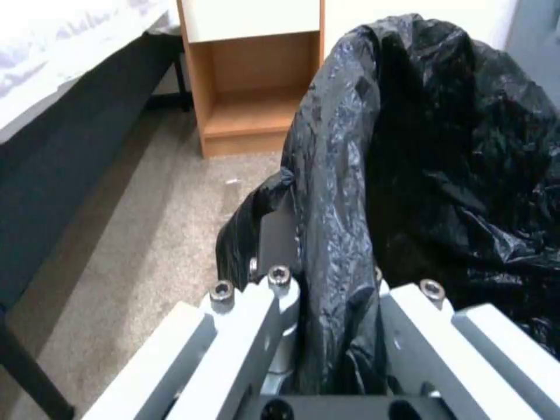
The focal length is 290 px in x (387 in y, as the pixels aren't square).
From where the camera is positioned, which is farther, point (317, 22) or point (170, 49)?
point (170, 49)

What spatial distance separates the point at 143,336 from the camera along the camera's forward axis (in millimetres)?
543

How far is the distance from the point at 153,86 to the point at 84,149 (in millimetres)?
370

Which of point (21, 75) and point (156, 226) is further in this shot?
point (156, 226)

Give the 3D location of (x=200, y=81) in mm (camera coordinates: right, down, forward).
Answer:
(-249, -301, 907)

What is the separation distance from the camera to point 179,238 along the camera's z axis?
0.715 metres

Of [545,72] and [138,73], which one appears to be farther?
[545,72]

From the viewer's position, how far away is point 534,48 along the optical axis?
40.57 inches

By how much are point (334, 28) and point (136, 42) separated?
0.777 metres

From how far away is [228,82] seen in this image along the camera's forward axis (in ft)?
3.757

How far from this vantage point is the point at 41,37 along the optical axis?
0.365 m

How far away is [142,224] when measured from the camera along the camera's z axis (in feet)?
2.483

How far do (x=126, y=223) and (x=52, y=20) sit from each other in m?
0.453

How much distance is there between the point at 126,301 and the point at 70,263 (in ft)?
0.659

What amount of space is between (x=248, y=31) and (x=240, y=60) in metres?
0.332

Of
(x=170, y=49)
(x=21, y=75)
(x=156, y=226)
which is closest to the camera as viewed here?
(x=21, y=75)

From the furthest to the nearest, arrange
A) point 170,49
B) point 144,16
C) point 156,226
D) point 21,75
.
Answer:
point 170,49
point 156,226
point 144,16
point 21,75

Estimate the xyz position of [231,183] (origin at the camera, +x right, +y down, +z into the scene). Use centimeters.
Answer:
(-14.2, -5.5, 85.8)

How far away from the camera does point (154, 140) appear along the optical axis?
41.76 inches

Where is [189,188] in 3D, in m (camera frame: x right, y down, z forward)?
(-0.267, -0.043, 0.852)

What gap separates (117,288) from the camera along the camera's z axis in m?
0.621

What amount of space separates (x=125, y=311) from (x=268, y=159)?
52.6cm

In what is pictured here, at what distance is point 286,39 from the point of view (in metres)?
1.077
